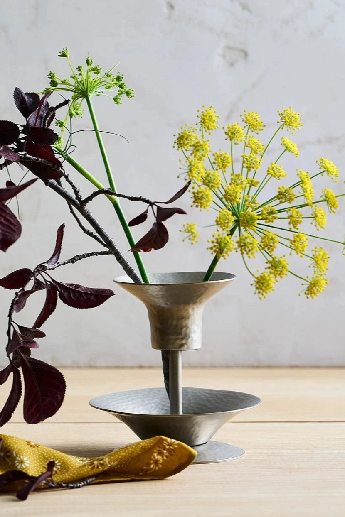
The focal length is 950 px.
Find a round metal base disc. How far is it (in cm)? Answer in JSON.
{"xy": [216, 452], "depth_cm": 85.5}
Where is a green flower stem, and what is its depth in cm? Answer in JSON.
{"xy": [114, 198], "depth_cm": 84.5}
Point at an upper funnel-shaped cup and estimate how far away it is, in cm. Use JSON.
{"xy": [176, 305], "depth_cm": 80.8}
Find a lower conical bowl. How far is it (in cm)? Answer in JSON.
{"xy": [175, 426], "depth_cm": 80.5}
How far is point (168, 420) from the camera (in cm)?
79.9
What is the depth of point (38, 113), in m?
0.788
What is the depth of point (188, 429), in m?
0.811
